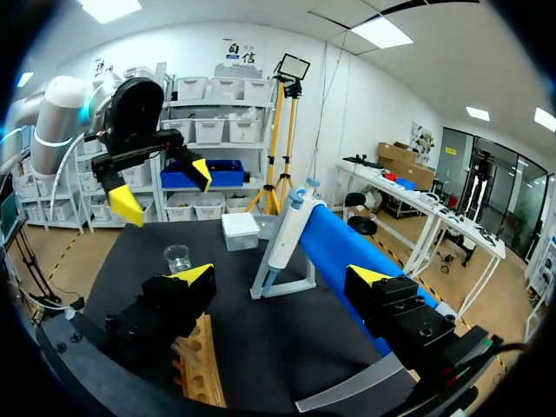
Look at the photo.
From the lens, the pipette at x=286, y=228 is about 0.25 metres away.
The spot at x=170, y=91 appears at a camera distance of 1.46 metres.
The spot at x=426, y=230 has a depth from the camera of 1.23 metres.
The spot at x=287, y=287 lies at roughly 0.42 metres from the camera.
